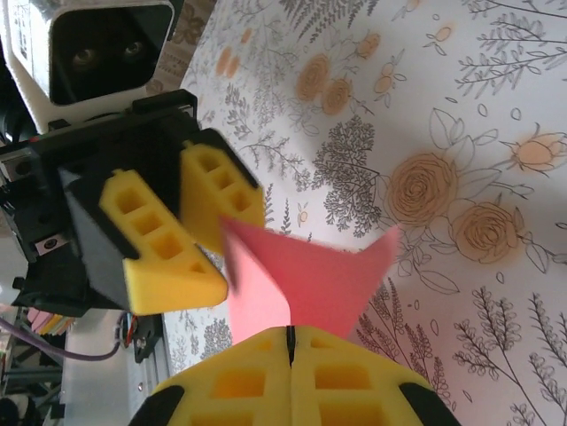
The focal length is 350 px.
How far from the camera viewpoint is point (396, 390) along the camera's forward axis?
60mm

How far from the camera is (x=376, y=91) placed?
0.22 m

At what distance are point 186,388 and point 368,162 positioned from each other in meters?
0.18

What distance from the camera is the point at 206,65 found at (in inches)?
19.73

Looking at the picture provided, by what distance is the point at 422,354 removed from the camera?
161 mm

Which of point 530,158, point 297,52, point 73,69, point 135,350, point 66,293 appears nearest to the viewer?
point 73,69

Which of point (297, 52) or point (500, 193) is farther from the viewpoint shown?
point (297, 52)

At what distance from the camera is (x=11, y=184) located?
0.14 meters

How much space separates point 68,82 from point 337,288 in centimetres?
12.4

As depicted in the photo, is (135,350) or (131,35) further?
(135,350)

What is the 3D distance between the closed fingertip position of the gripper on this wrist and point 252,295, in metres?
0.04

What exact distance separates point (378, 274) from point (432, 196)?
0.07 meters

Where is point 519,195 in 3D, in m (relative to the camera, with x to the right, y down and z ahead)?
(0.098, -0.007, 0.144)

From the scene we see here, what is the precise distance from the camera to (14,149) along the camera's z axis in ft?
0.45

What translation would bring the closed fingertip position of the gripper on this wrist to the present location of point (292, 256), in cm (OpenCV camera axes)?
(0.1, -2.0, 2.8)

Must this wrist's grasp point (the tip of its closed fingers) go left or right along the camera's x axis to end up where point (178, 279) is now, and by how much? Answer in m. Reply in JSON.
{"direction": "left", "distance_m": 0.041}

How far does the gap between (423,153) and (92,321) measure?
761 millimetres

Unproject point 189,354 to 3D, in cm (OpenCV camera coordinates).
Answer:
(-9.8, 14.3, 34.6)

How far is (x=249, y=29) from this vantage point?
40.5 cm

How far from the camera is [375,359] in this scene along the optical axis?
0.07 metres

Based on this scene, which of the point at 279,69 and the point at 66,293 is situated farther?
the point at 66,293

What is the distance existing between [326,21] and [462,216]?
20.7cm

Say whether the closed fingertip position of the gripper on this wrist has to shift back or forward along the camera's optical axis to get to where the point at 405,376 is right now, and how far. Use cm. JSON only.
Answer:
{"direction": "back", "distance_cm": 2.9}

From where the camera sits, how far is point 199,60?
53.2cm

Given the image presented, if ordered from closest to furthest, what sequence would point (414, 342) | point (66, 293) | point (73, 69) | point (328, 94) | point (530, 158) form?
point (73, 69) → point (530, 158) → point (414, 342) → point (328, 94) → point (66, 293)

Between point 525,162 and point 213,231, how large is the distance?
5.52 inches

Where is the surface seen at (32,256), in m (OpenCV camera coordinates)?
(-0.120, 0.020, 0.162)
